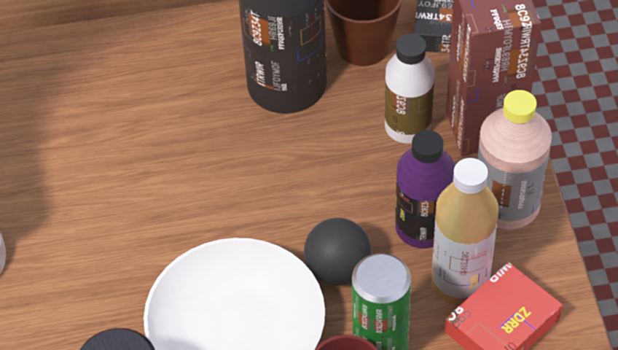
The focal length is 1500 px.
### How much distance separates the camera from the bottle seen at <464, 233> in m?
about 1.38 m

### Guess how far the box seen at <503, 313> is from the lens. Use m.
about 1.44 m

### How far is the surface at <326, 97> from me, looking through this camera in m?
about 1.64 m

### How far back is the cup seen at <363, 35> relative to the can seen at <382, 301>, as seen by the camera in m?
about 0.28 m

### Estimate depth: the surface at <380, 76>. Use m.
about 1.66 m

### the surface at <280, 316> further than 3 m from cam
no

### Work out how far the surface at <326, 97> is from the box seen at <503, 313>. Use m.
about 0.34 m

